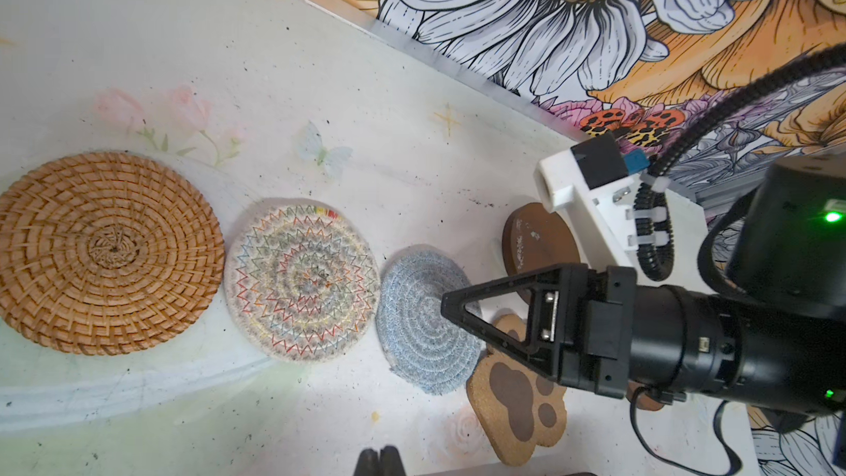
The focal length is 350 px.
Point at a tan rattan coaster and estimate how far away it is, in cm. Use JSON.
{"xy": [100, 238], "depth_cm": 19.0}
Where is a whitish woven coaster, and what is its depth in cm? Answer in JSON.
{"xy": [301, 262], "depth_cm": 24.0}
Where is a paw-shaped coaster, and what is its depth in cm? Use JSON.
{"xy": [515, 400], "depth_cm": 30.9}
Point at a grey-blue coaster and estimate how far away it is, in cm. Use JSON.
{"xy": [432, 352], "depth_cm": 27.7}
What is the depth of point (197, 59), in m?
0.241
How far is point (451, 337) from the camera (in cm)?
28.9
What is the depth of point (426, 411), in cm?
27.0
